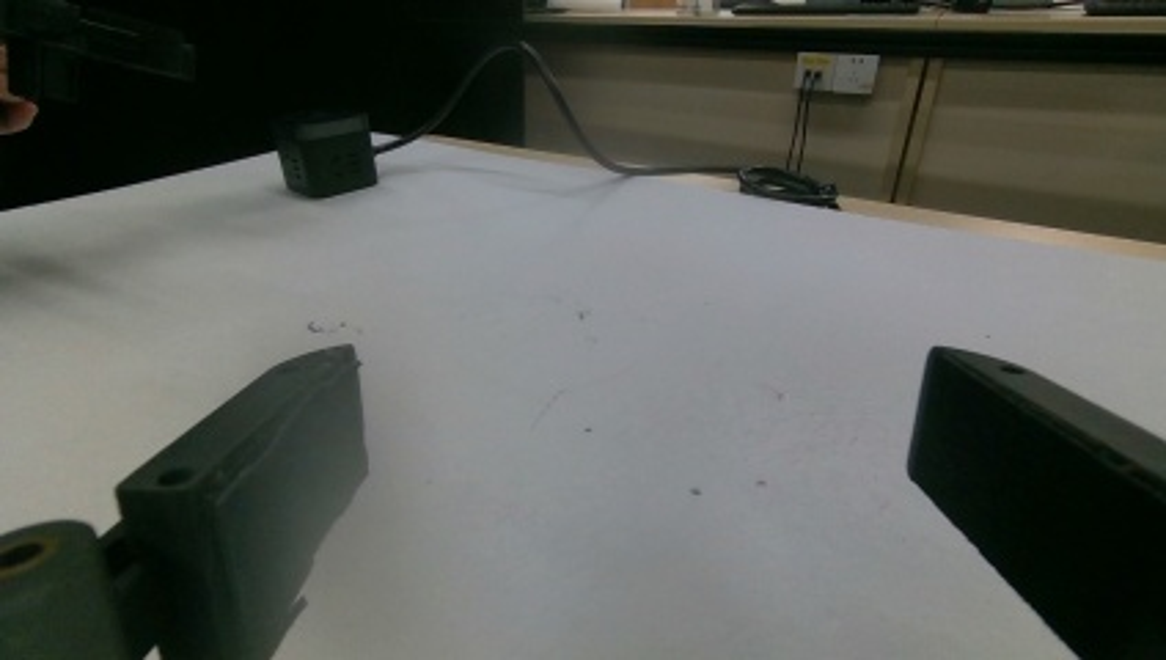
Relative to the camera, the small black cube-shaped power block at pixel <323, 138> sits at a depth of 46 cm.
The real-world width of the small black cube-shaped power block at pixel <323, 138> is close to 7 cm.
